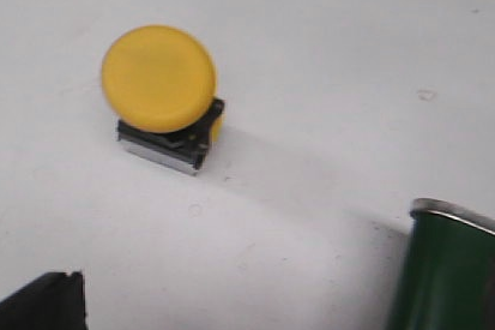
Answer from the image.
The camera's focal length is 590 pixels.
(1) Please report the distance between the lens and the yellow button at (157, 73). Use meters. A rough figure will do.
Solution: 0.20 meters
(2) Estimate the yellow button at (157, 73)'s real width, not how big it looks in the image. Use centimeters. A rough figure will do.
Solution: 4 centimeters
